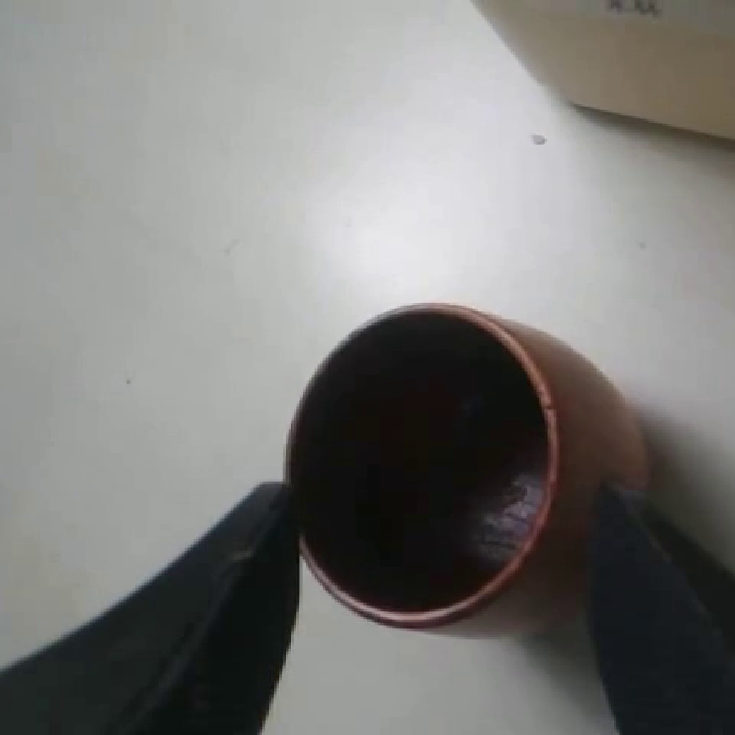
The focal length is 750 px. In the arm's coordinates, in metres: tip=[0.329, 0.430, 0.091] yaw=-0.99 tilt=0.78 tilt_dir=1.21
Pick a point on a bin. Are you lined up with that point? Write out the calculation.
Bin: pixel (729, 69)
Where the gripper would land if it went straight down: (514, 535)
Offset right in the picture ~ 0.041 m
Offset up in the picture ~ 0.105 m
Picture right, in the arm's axes = (cos(yaw), sin(yaw)) = (cos(-0.99), sin(-0.99)) = (0.549, -0.836)
Picture up, in the arm's axes = (-sin(yaw), cos(yaw)) = (0.836, 0.549)
Move = offset right * picture right + offset up * picture up = 0.041 * (0.549, -0.836) + 0.105 * (0.836, 0.549) = (0.110, 0.023) m
Target = tip + move = (0.329, 0.430) + (0.110, 0.023) = (0.439, 0.453) m
Distance to move = sqrt(0.110**2 + 0.023**2) = 0.112 m
Lined up (within 0.02 m)? 0.112 >= 0.02, so no
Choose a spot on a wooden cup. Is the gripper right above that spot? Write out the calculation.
Wooden cup: pixel (440, 461)
Where the gripper would land if it went straight down: (514, 535)
Offset right in the picture ~ -0.046 m
Offset up in the picture ~ 0.019 m
Picture right, in the arm's axes = (cos(yaw), sin(yaw)) = (cos(-0.99), sin(-0.99)) = (0.549, -0.836)
Picture up, in the arm's axes = (-sin(yaw), cos(yaw)) = (0.836, 0.549)
Move = offset right * picture right + offset up * picture up = -0.046 * (0.549, -0.836) + 0.019 * (0.836, 0.549) = (-0.009, 0.049) m
Target = tip + move = (0.329, 0.430) + (-0.009, 0.049) = (0.320, 0.479) m
Distance to move = sqrt((-0.009)**2 + 0.049**2) = 0.050 m
Lined up (within 0.02 m)? 0.050 >= 0.02, so no
